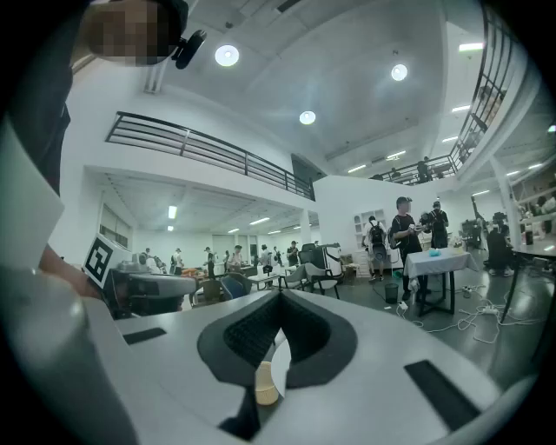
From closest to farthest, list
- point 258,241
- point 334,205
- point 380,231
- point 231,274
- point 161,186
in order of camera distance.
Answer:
point 231,274 < point 161,186 < point 380,231 < point 334,205 < point 258,241

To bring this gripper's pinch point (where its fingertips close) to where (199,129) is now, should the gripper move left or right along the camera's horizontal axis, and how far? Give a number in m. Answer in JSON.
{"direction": "left", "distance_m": 1.982}

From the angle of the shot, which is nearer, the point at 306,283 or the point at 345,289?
the point at 345,289

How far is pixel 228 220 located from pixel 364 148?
27.355 feet

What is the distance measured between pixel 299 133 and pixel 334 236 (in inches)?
177.10

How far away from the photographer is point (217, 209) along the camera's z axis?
4187mm

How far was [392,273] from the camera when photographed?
2.915m

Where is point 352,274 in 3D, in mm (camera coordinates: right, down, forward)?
(2441, 1670, 3960)

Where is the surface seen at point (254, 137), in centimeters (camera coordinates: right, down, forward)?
(-84.4, -294.0, 391.5)

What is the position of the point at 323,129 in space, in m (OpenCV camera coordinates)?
(2.049, -4.507, 5.206)

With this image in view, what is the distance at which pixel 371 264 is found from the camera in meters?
3.257

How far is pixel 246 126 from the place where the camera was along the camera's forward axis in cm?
365.0

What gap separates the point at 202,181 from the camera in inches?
89.07

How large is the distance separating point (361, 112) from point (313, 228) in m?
6.421

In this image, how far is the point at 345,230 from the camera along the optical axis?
434.4cm

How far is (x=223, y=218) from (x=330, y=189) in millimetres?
4501

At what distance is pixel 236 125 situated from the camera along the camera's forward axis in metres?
3.396

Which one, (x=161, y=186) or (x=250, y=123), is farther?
(x=250, y=123)

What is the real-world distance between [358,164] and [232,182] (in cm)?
879.2

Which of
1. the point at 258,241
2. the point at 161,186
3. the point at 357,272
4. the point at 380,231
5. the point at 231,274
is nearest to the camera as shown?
the point at 231,274

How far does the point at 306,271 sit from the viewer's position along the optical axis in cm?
225.3

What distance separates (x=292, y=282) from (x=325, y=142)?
6978 mm

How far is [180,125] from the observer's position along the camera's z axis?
2047 mm

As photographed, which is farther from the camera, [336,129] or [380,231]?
[336,129]

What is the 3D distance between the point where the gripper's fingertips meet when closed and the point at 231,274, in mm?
1847

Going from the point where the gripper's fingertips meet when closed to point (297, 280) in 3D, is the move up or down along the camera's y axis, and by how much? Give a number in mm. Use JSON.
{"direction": "down", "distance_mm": 922}

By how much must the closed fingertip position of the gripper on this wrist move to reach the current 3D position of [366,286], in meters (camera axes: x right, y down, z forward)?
(2.115, 1.454, 2.597)
